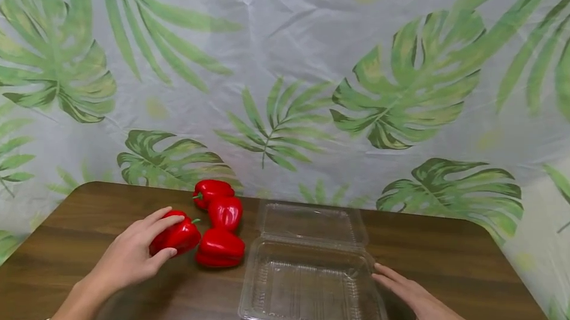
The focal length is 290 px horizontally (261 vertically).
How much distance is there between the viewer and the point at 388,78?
512 millimetres

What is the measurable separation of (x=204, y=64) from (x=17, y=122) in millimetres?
374

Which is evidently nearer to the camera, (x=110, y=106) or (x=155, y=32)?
(x=155, y=32)

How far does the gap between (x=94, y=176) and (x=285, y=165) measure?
1.582 feet

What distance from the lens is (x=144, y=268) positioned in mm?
368

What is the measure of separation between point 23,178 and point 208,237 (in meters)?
0.385

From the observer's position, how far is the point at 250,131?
0.582 metres

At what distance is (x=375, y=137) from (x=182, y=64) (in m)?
0.386

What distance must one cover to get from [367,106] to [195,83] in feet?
1.006

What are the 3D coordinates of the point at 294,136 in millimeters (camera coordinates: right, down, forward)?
(18, -51, 594)

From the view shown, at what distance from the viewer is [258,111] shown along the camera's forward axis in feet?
1.808

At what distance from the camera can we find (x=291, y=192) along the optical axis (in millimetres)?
716

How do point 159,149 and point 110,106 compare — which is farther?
point 159,149

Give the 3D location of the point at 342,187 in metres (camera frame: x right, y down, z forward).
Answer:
(0.131, 0.073, 0.688)

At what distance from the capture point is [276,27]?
457 millimetres

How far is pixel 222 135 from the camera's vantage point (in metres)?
0.595

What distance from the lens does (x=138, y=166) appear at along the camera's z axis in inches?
25.83

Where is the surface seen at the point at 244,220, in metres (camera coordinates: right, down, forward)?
(-0.089, 0.151, 0.632)

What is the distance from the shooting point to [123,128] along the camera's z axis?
0.588 metres

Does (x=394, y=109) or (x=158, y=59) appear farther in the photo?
(x=394, y=109)

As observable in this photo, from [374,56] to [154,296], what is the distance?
0.568m
